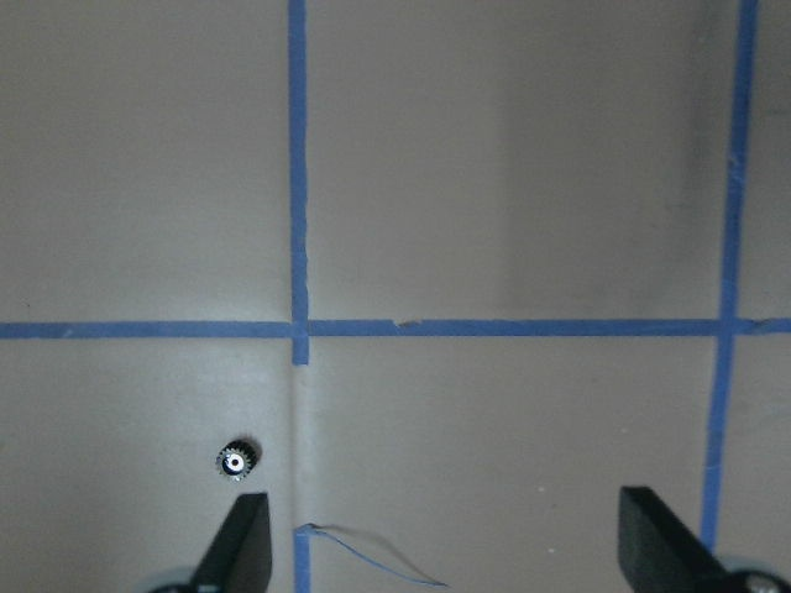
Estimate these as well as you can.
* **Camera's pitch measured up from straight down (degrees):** 8°
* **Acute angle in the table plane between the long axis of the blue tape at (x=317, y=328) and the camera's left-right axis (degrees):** 0°
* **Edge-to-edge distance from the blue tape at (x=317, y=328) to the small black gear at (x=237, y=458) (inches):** 3 inches
